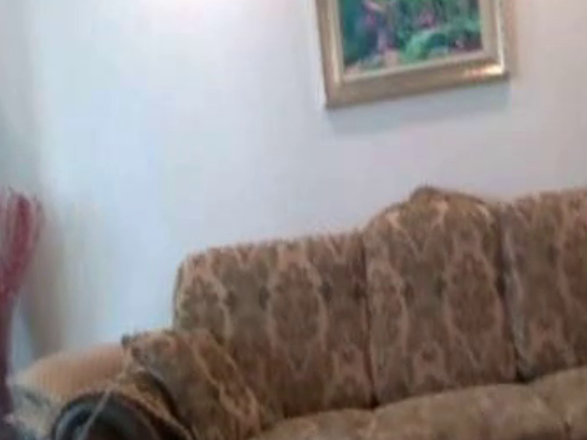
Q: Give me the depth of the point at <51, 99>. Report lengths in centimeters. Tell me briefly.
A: Seen from the camera, the point at <51, 99> lies at a depth of 268.3 centimeters.
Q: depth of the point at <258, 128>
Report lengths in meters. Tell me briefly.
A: The camera is separated from the point at <258, 128> by 2.503 meters.
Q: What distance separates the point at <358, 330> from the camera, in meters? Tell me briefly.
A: In this image, the depth of the point at <358, 330> is roughly 2.055 meters.
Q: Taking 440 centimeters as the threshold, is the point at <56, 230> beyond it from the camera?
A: no
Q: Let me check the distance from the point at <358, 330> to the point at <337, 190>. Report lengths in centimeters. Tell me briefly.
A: From the point at <358, 330> to the point at <337, 190> it is 54.4 centimeters.
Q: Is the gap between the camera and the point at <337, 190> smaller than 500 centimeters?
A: yes
